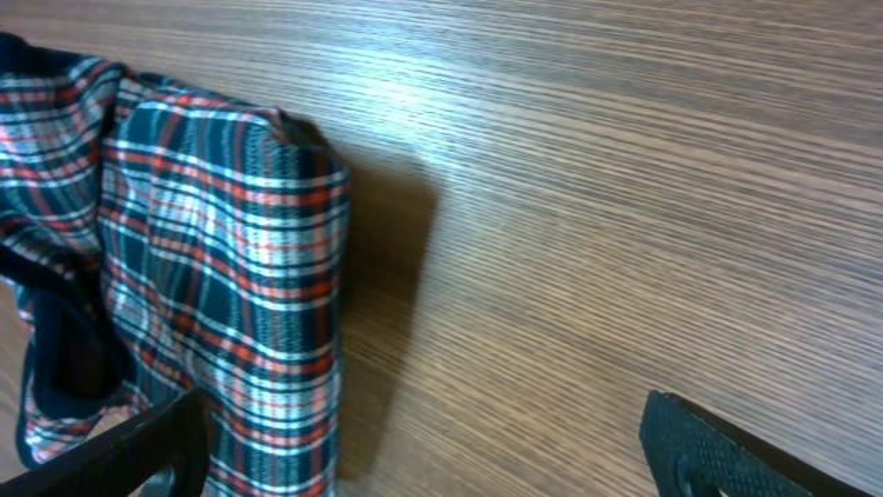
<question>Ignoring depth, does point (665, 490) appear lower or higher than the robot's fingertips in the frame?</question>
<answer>Lower</answer>
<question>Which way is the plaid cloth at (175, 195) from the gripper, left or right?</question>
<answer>Left</answer>
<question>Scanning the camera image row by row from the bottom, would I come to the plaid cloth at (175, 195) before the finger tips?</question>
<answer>No</answer>
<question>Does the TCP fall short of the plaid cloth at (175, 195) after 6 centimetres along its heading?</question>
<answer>Yes</answer>
